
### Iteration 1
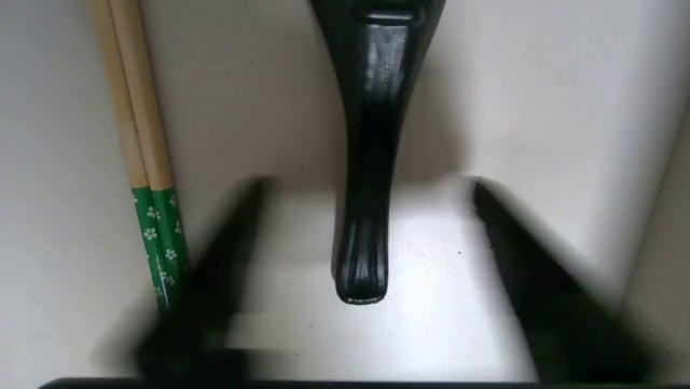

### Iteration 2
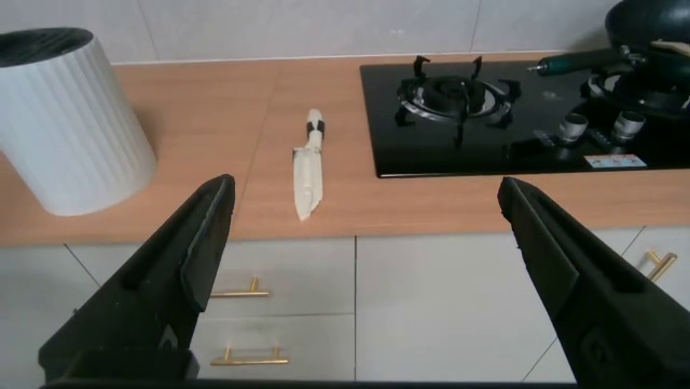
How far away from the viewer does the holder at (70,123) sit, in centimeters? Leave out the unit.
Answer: 40
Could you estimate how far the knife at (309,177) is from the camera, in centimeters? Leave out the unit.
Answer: 49
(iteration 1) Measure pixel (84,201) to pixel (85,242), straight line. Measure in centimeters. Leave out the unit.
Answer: 2
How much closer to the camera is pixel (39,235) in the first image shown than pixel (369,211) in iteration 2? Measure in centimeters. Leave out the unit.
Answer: 31
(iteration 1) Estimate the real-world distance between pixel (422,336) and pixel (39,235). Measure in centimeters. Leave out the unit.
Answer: 19
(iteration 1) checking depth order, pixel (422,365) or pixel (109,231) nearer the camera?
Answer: pixel (109,231)
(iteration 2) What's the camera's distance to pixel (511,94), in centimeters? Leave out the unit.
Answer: 67
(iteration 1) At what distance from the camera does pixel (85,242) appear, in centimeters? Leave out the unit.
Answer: 16
